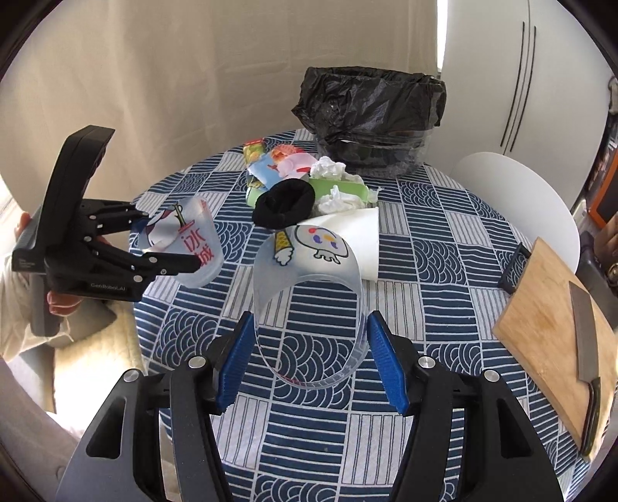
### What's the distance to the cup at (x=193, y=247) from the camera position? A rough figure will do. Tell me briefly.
It's roughly 8 in from the lens.

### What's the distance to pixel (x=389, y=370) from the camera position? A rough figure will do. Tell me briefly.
It's roughly 3 in from the lens.

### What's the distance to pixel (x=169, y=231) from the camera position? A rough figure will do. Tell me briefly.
It's roughly 7 in from the lens.

